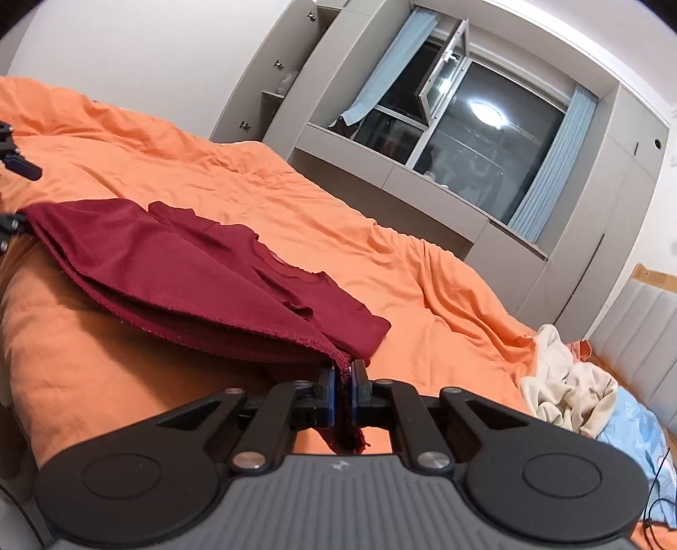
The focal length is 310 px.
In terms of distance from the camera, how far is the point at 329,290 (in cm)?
61.0

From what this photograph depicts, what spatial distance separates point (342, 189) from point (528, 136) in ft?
6.062

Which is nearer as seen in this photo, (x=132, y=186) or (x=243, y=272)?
(x=243, y=272)

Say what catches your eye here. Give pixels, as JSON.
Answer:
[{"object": "dark window", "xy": [460, 127]}, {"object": "padded headboard", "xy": [642, 322]}]

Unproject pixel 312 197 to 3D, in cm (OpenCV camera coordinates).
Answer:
(-12.3, -40.6, 127.7)

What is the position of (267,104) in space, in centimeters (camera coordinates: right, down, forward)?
(-60.4, -153.5, 215.3)

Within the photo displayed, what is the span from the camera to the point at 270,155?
1.427m

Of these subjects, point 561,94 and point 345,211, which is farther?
point 561,94

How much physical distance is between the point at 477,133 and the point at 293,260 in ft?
8.407

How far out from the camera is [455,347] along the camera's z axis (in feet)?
2.052

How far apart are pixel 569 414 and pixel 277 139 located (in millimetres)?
2263

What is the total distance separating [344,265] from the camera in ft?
2.691

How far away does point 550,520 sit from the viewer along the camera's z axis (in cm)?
3.2

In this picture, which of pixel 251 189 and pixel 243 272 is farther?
pixel 251 189

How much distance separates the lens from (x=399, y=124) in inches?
97.32

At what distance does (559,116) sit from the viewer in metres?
2.013

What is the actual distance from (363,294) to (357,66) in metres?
2.152

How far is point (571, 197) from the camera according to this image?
5.491 feet
